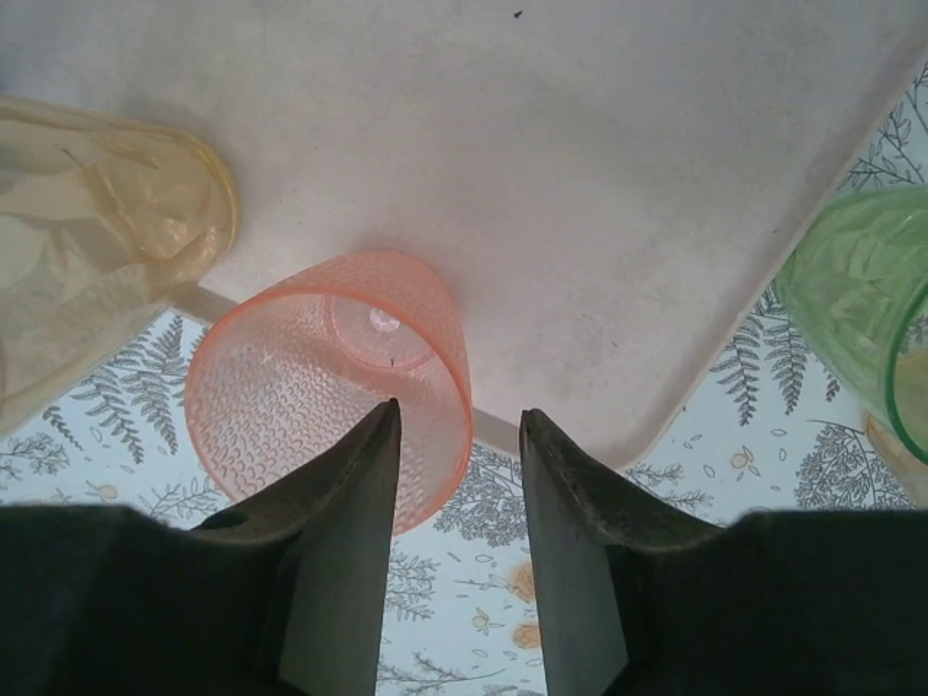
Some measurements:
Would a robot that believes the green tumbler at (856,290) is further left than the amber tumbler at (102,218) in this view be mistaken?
yes

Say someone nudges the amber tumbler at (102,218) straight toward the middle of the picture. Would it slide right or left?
right

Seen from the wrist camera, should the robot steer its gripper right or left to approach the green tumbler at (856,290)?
right

